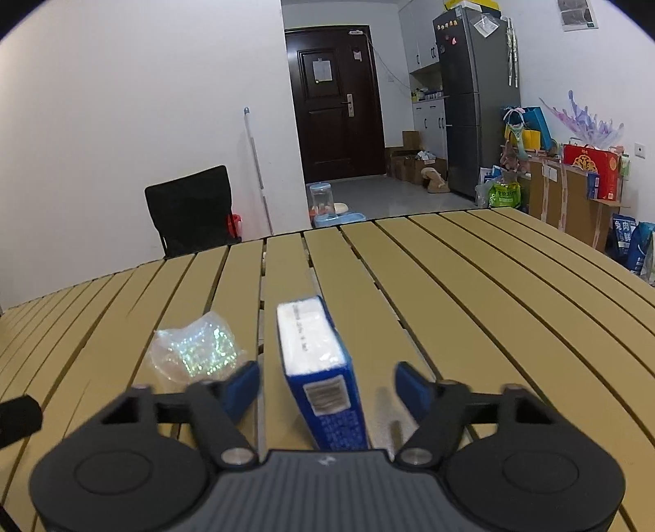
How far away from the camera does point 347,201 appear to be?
2814 mm

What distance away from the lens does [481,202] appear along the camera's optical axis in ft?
6.766

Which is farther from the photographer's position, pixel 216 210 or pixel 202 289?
pixel 216 210

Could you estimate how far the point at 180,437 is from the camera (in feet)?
0.498

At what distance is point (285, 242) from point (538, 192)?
5.891 ft

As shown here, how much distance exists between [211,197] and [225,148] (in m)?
0.515

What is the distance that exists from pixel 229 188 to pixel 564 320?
1.154m

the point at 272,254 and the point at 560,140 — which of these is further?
the point at 560,140

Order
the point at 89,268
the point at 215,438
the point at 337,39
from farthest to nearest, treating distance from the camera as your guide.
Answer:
the point at 337,39, the point at 89,268, the point at 215,438

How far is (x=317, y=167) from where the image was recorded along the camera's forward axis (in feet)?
12.072

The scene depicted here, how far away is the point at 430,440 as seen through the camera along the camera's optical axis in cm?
6.2

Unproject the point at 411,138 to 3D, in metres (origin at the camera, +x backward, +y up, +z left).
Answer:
(-3.565, 2.093, -1.087)

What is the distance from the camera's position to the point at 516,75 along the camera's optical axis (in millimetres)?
1727

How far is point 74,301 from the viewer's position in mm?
393

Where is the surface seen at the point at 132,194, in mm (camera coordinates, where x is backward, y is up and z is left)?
(-1394, 574, 1119)

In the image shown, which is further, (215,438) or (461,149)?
(461,149)

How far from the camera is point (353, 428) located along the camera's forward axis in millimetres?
113

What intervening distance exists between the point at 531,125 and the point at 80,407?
2.682 meters

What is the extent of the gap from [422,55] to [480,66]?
142.6cm

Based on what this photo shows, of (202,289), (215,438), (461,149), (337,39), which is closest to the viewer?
(215,438)

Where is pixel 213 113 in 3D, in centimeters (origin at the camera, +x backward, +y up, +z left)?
(-129.7, 95.0, 60.3)

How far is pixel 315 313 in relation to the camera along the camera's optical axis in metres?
0.128

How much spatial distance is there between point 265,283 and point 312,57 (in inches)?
156.98
